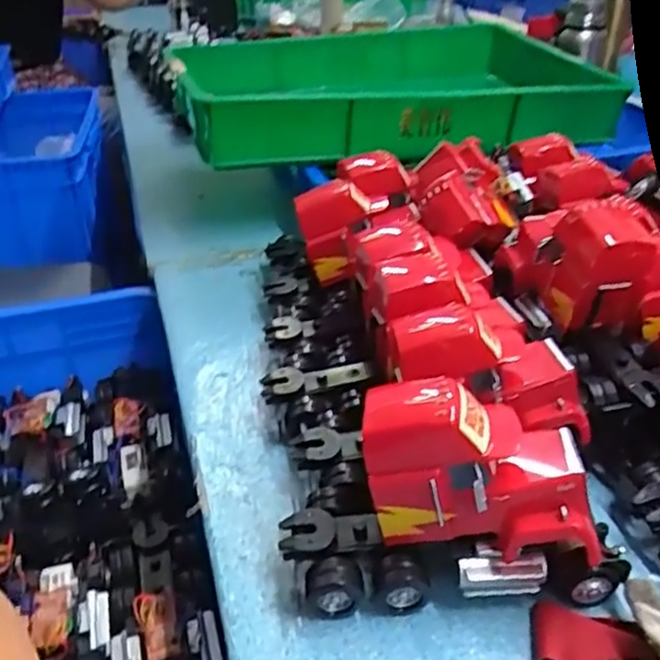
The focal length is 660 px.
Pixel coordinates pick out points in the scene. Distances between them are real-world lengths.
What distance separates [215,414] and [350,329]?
0.437 feet

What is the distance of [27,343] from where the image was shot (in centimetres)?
69.1

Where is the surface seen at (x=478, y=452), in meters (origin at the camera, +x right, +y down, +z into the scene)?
(0.077, 0.064, 0.341)

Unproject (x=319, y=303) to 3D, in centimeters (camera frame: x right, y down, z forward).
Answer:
(-1.0, -2.4, 59.7)

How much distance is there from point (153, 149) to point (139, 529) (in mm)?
643

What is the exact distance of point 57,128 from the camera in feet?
4.92

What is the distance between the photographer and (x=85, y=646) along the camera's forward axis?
468mm

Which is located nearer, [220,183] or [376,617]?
[376,617]

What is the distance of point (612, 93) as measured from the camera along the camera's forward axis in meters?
0.81

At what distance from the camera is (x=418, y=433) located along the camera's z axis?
0.34 meters

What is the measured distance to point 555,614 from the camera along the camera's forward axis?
0.37m

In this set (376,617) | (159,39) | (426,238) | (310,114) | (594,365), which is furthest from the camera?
(159,39)

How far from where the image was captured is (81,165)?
3.805ft

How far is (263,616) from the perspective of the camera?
378 mm

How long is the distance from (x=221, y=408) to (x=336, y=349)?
0.342 ft

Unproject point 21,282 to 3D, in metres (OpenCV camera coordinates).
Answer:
(-0.512, -0.079, 1.093)

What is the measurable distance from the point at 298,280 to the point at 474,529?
1.083ft

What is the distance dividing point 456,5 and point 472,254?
4.157 ft

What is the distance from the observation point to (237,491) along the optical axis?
454 mm

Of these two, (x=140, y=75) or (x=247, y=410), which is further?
(x=140, y=75)

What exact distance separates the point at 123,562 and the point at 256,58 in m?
0.69

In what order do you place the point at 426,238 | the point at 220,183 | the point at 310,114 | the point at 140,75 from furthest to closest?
1. the point at 140,75
2. the point at 220,183
3. the point at 310,114
4. the point at 426,238

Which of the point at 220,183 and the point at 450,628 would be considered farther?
the point at 220,183
